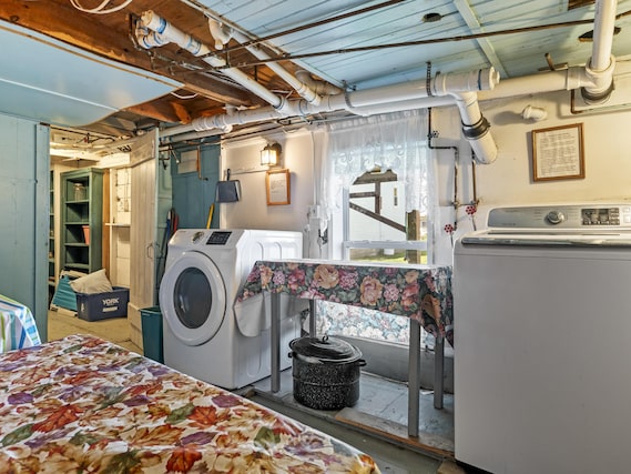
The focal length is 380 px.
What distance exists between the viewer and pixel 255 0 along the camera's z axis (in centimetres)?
160

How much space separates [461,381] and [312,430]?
1256mm

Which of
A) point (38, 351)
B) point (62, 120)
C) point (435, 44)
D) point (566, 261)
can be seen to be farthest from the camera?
point (62, 120)

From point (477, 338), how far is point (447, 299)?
12.8 inches

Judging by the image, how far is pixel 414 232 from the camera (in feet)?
9.62

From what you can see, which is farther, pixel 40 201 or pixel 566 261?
pixel 40 201

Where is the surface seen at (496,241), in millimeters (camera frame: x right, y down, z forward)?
(803, 20, 1723)

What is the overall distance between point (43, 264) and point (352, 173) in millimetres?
2535

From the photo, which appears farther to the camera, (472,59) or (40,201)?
(40,201)

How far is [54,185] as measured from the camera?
5.70 metres

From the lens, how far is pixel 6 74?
79.7 inches

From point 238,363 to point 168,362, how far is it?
723 millimetres

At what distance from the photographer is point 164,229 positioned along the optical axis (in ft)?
14.1

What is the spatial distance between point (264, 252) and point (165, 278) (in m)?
0.81

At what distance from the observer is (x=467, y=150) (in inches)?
105

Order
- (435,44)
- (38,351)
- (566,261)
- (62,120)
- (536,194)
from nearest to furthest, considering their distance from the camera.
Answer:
(38,351) → (566,261) → (435,44) → (536,194) → (62,120)

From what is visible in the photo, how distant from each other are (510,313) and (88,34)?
2472mm

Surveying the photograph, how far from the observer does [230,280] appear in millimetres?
2622

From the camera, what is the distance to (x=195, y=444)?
684 millimetres

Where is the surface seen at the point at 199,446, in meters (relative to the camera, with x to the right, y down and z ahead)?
(-0.21, 0.38, 0.68)

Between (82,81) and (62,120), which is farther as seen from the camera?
(62,120)

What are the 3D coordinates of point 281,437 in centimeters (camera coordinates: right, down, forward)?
(-7, 38, 72)

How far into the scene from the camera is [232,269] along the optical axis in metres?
2.62
